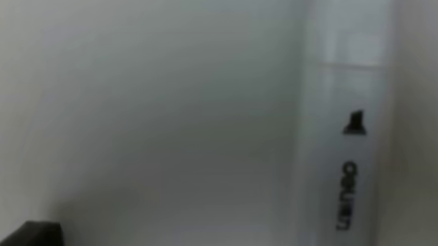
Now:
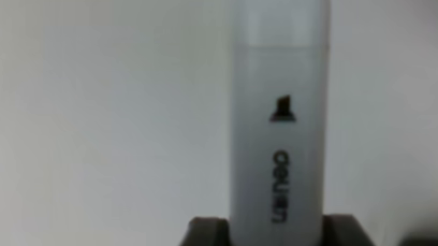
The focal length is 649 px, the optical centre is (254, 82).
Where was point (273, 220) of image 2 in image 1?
moved
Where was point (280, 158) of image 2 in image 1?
moved
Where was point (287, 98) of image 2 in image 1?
moved
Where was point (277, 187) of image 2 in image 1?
moved
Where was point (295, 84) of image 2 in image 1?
moved
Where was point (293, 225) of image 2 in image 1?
moved
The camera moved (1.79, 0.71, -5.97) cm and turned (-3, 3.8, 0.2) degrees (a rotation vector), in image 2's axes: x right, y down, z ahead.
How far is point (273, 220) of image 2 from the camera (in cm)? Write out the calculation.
Same point in image 1: it moved, so can't triangulate
Depth: about 9.9 cm
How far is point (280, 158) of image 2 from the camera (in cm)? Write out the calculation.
Same point in image 1: it moved, so can't triangulate
Depth: about 9.5 cm
